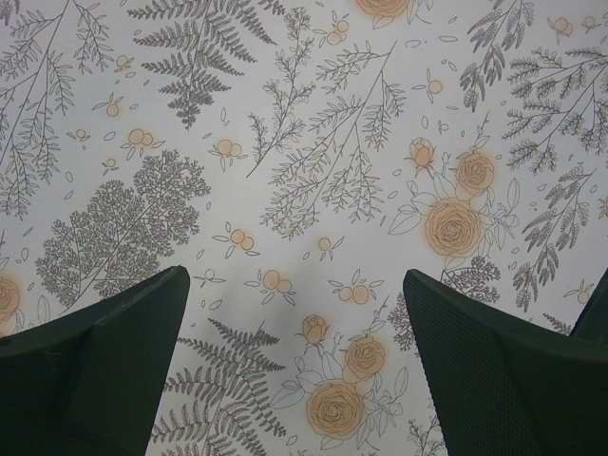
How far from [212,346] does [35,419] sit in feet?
0.62

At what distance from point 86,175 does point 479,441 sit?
0.853 feet

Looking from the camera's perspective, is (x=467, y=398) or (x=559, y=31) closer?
(x=467, y=398)

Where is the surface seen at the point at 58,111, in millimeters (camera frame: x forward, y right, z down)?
(248, -160, -81)

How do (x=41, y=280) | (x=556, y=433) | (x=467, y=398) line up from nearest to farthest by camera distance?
(x=556, y=433) → (x=467, y=398) → (x=41, y=280)

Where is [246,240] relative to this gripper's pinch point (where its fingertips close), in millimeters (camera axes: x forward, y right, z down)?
(101, -32, -12)

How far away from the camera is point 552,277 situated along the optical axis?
255mm

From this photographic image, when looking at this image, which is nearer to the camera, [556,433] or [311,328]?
[556,433]

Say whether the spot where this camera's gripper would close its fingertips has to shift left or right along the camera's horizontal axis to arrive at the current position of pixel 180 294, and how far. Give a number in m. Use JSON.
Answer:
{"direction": "left", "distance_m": 0.043}

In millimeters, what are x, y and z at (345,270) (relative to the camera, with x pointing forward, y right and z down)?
(252, 33, 26)

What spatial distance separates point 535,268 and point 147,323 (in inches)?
10.01

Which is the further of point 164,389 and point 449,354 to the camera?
point 164,389

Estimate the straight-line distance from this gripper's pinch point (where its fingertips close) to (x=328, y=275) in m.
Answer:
0.10

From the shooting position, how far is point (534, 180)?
0.838 feet

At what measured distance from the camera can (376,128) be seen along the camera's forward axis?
0.830 feet

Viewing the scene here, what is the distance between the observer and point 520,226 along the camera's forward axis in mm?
255

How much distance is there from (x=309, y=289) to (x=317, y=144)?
9.7cm

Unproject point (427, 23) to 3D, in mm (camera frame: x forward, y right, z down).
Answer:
(254, 91, -144)

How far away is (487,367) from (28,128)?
0.967 ft

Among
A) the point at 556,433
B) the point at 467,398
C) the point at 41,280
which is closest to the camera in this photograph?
the point at 556,433

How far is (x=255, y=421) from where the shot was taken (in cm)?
25.0

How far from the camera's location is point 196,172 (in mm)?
250

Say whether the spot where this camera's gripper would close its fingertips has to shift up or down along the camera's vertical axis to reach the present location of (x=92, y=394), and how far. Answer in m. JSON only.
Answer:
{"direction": "down", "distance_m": 0.019}

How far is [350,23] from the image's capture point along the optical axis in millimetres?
253

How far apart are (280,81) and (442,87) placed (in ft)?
0.36

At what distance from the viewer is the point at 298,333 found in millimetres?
251

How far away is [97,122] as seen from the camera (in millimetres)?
249
